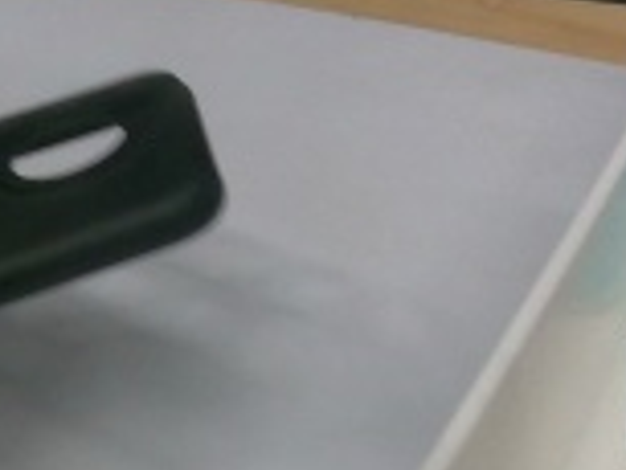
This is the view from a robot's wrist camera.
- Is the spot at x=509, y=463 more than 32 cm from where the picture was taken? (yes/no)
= no
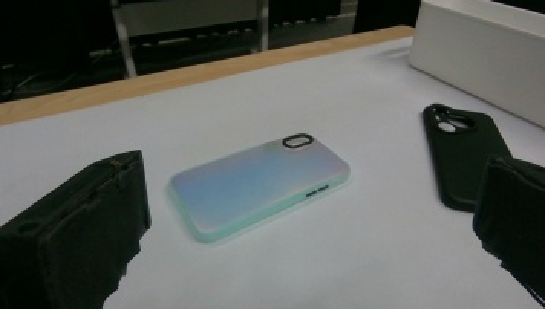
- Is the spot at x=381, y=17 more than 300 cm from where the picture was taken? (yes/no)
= no
